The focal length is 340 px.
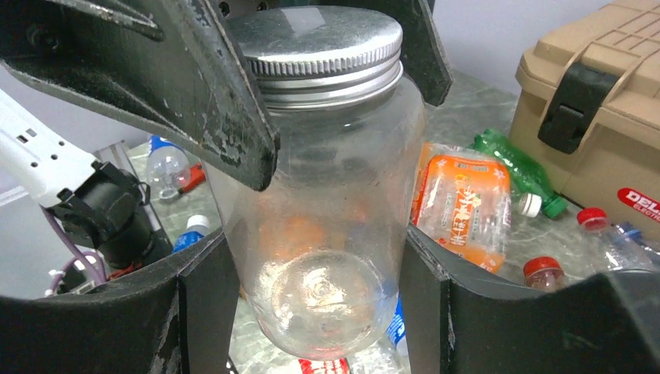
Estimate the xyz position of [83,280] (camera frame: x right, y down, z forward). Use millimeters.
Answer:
(-346, 129, 458)

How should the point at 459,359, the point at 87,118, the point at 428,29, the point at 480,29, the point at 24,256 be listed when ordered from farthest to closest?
1. the point at 480,29
2. the point at 87,118
3. the point at 24,256
4. the point at 428,29
5. the point at 459,359

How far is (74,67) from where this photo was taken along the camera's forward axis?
9.0 centimetres

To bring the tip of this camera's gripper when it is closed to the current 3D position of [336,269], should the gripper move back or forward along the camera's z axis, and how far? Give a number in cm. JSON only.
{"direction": "back", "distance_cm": 4.6}

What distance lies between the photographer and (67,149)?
1.206 ft

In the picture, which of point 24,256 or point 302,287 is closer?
point 302,287

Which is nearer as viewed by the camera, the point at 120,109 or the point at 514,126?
the point at 120,109

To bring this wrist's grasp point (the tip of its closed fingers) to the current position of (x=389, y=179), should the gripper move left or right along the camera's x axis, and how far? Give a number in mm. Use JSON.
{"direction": "right", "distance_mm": 20}

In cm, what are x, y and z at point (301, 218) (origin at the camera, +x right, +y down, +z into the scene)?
(-0.9, 0.9, 8.9)

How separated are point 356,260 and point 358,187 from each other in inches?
1.11

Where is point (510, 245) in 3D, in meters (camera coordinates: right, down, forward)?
(0.238, 0.082, 0.457)

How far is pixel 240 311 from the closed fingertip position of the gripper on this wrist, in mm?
324

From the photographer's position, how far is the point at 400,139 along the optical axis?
0.087 metres

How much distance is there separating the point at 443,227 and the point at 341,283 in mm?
313

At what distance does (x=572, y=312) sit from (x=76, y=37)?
0.123 m

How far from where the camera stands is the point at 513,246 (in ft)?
1.497

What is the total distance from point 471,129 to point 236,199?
24.60 inches

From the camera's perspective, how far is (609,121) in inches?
14.69

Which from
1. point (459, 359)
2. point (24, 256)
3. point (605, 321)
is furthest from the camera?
point (24, 256)

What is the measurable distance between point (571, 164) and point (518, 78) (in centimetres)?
13.9

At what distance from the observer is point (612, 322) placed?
0.035 metres

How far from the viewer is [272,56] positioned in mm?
73

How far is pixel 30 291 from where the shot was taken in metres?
0.459

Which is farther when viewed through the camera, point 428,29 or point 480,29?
point 480,29

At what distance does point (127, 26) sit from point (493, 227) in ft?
1.287

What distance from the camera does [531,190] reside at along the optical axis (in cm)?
47.4

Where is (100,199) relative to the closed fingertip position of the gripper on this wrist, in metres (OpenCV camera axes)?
(-0.264, -0.002, 0.233)
